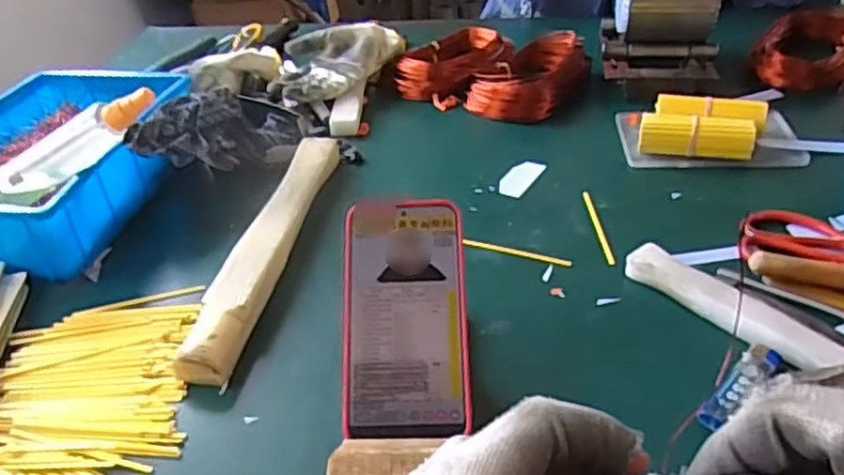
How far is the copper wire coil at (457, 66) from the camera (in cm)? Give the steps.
Edges: (409, 100), (487, 27)
True size across the view ≈ 14.4 cm
Apparent size = √((487 − 409)² + (100 − 27)²) = 107 px
Focal length ≈ 700 px
Depth = focal length × true size ÷ apparent size = 700 × 14.4 ÷ 107 = 94.2 cm
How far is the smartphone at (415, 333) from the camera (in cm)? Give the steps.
Edges: (406, 200), (410, 437)
True size across the view ≈ 16.0 cm
Apparent size = √((410 − 406)² + (437 − 200)²) = 237 px
Depth = focal length × true size ÷ apparent size = 700 × 16.0 ÷ 237 = 47.3 cm
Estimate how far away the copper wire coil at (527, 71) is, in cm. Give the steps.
Edges: (466, 110), (583, 44)
True size across the view ≈ 17.1 cm
Apparent size = √((583 − 466)² + (110 − 44)²) = 134 px
Depth = focal length × true size ÷ apparent size = 700 × 17.1 ÷ 134 = 89.3 cm
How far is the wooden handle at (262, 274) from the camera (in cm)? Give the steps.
Edges: (316, 137), (194, 383)
True size across the view ≈ 25.2 cm
Apparent size = √((316 − 194)² + (383 − 137)²) = 275 px
Depth = focal length × true size ÷ apparent size = 700 × 25.2 ÷ 275 = 64.1 cm
